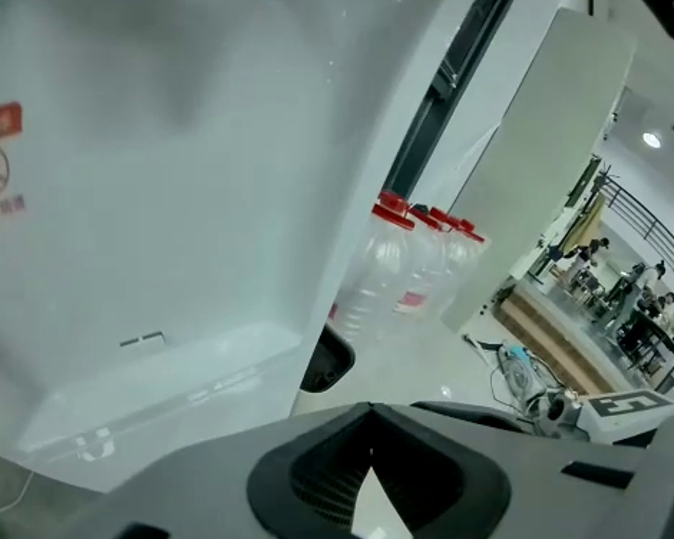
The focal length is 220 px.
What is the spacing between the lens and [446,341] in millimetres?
905

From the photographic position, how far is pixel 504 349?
36.95 inches

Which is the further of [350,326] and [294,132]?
[350,326]

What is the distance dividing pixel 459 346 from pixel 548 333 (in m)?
1.160

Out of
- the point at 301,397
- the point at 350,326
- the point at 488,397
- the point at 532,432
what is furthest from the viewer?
the point at 488,397

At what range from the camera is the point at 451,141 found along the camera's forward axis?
92.8 centimetres

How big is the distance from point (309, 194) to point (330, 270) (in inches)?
2.25

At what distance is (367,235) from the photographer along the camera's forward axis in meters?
0.461

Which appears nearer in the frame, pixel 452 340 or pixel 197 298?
pixel 197 298

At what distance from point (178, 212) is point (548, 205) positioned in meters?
1.098

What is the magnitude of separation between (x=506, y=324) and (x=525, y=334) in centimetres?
15.8

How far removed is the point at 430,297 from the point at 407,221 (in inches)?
17.81

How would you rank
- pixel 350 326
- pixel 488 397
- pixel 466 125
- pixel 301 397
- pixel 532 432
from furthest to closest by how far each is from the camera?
pixel 466 125 → pixel 488 397 → pixel 350 326 → pixel 301 397 → pixel 532 432

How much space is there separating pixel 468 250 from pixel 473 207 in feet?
0.829

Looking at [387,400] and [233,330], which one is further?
[387,400]

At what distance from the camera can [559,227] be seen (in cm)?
116.4

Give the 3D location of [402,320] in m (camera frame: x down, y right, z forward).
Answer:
(0.191, 0.244, 0.772)

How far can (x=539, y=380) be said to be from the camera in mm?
648

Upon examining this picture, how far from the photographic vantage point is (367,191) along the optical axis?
135 mm

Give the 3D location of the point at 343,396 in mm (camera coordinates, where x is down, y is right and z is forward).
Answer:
(360, 11, 553)

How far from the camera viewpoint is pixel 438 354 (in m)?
0.814

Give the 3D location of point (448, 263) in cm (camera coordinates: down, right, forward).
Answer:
(-3.2, 42.2, 76.2)

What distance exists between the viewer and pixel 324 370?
0.471 m
